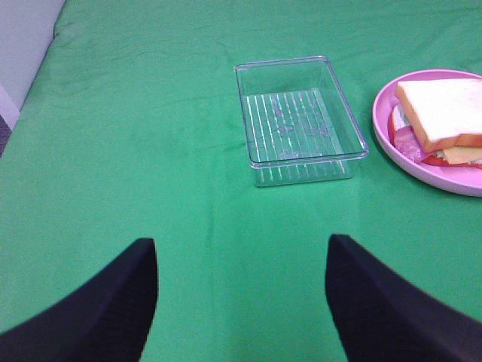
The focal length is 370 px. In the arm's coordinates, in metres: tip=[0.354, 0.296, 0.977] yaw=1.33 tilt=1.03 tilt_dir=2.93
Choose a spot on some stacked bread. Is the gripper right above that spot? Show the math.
Stacked bread: at (440, 111)
Going straight down, the gripper lands: below the picture
Error right in the picture ≈ 0.231 m
Error up in the picture ≈ 0.272 m
Picture right, in the arm's axes = (cos(yaw), sin(yaw)) = (cos(1.33), sin(1.33)) = (0.238, 0.971)
Picture up, in the arm's axes = (-sin(yaw), cos(yaw)) = (-0.971, 0.238)
Move = error right * picture right + error up * picture up = 0.231 * (0.238, 0.971) + 0.272 * (-0.971, 0.238) = (-0.209, 0.289) m
New position = tip + move = (0.354, 0.296) + (-0.209, 0.289) = (0.145, 0.585) m
Length of the move = sqrt((-0.209)^2 + 0.289^2) = 0.357 m
Lined up (within 0.02 m)? 0.357 >= 0.02, so no
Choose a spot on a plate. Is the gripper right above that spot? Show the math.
Plate: at (395, 142)
Going straight down, the gripper lands: below the picture
Error right in the picture ≈ 0.187 m
Error up in the picture ≈ 0.257 m
Picture right, in the arm's axes = (cos(yaw), sin(yaw)) = (cos(1.33), sin(1.33)) = (0.238, 0.971)
Picture up, in the arm's axes = (-sin(yaw), cos(yaw)) = (-0.971, 0.238)
Move = error right * picture right + error up * picture up = 0.187 * (0.238, 0.971) + 0.257 * (-0.971, 0.238) = (-0.205, 0.243) m
New position = tip + move = (0.354, 0.296) + (-0.205, 0.243) = (0.149, 0.539) m
Length of the move = sqrt((-0.205)^2 + 0.243^2) = 0.318 m
Lined up (within 0.02 m)? 0.318 >= 0.02, so no
